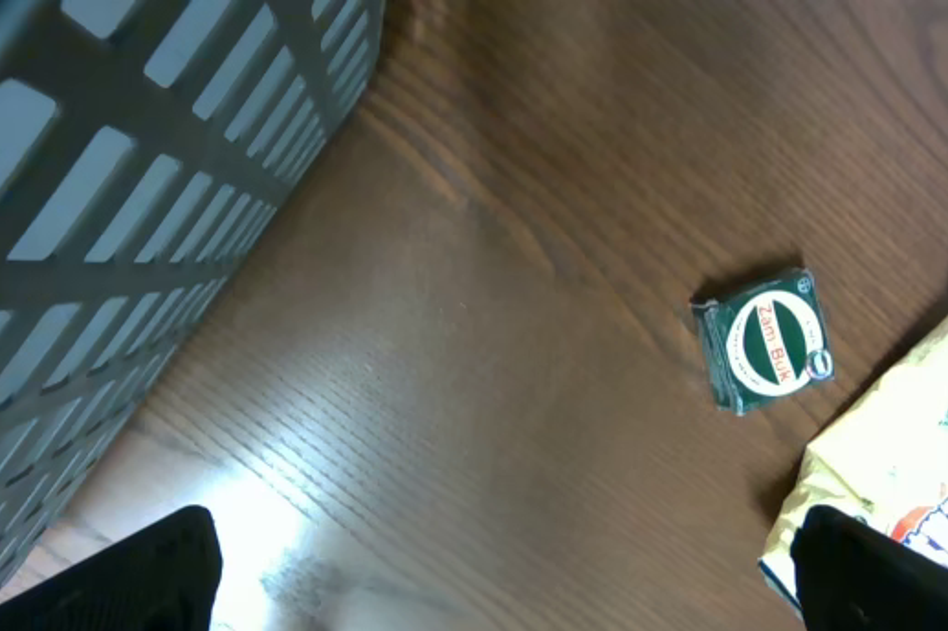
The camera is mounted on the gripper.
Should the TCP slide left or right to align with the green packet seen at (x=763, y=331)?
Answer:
right
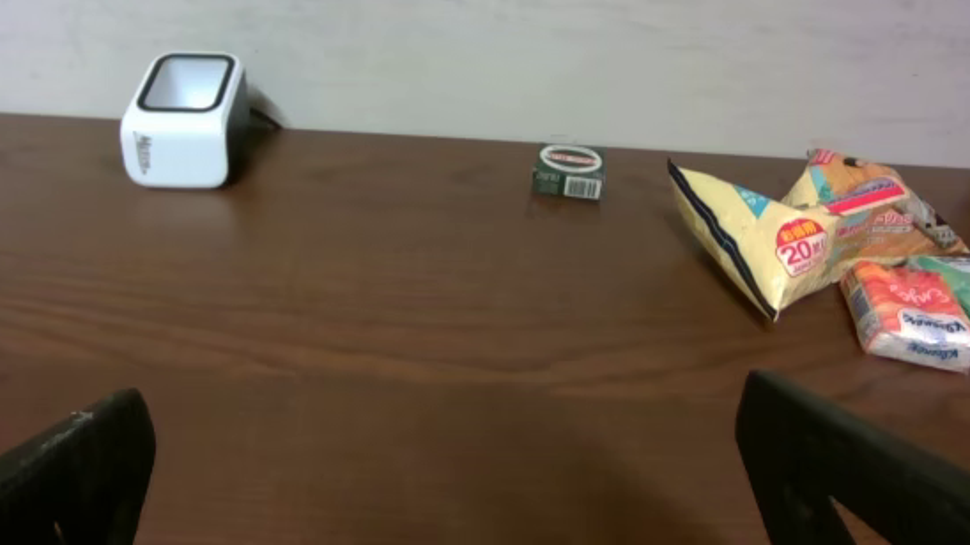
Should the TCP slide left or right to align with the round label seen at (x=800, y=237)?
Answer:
right
